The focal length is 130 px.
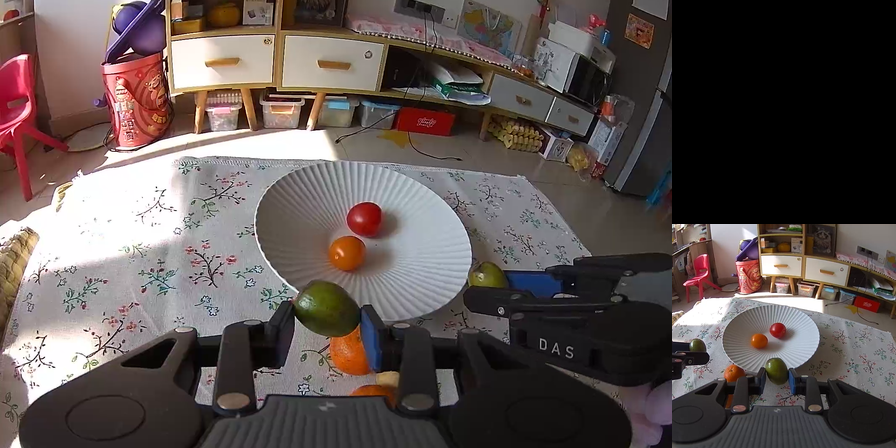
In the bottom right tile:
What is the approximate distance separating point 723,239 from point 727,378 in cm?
168.7

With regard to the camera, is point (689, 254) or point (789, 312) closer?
point (789, 312)

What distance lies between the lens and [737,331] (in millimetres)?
291

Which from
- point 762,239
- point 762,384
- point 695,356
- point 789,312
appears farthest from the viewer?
point 762,239

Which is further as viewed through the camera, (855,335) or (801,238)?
(801,238)

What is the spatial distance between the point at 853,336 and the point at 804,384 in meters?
0.30

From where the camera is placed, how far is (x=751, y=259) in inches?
42.29

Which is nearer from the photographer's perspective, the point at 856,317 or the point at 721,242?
the point at 856,317

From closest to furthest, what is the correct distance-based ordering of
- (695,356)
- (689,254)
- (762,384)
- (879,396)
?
(762,384) < (695,356) < (879,396) < (689,254)

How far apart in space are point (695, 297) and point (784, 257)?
117.3 centimetres

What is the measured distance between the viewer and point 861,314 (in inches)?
40.35

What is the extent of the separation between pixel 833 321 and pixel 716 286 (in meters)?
1.37

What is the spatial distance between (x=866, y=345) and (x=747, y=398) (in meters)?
0.36

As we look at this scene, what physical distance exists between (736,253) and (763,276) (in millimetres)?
480

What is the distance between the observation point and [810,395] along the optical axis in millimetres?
69

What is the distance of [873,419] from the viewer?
0.04 m

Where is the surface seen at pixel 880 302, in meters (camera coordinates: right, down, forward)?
(1.001, -0.357, 1.017)

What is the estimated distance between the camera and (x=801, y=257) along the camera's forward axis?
36.03 inches

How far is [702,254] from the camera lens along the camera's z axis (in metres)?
1.16

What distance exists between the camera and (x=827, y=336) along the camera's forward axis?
1.087 feet

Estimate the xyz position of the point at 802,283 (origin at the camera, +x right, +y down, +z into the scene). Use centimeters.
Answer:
(18.0, -50.1, 114.1)

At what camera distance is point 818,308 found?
1.06 meters

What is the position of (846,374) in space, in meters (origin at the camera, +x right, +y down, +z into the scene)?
(0.136, 0.081, 0.247)
